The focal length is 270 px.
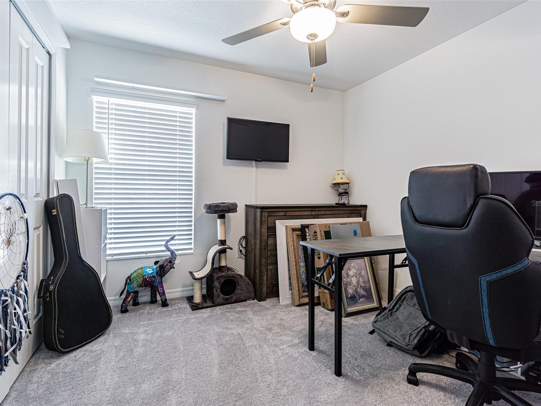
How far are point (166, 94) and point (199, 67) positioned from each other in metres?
0.50

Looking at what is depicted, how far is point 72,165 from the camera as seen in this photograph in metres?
2.63

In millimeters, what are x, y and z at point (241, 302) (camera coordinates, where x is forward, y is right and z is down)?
(3007, -323, 1096)

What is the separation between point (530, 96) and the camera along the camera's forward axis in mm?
2171

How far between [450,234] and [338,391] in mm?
1119

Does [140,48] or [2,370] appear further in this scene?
[140,48]

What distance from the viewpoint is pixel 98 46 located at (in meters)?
2.70

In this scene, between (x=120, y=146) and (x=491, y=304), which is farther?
(x=120, y=146)

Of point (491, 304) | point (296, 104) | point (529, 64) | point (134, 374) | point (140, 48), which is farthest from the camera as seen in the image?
point (296, 104)

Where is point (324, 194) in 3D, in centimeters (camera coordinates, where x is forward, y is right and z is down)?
(392, 76, -11)

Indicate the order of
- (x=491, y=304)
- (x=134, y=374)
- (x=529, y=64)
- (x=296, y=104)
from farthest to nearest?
(x=296, y=104) → (x=529, y=64) → (x=134, y=374) → (x=491, y=304)

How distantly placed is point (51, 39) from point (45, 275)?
1.87m

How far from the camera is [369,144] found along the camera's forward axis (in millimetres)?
3579

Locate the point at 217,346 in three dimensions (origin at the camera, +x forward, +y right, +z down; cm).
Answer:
(210, -41, 111)

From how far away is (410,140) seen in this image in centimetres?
306

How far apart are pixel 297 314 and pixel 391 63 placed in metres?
2.92

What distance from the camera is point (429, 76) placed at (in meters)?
2.87

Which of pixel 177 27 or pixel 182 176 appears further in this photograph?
pixel 182 176

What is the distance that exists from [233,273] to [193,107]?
1948mm

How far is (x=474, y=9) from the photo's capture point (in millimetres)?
2228

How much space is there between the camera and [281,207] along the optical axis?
3.11 meters

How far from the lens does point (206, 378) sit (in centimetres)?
172

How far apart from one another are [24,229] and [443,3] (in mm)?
3408
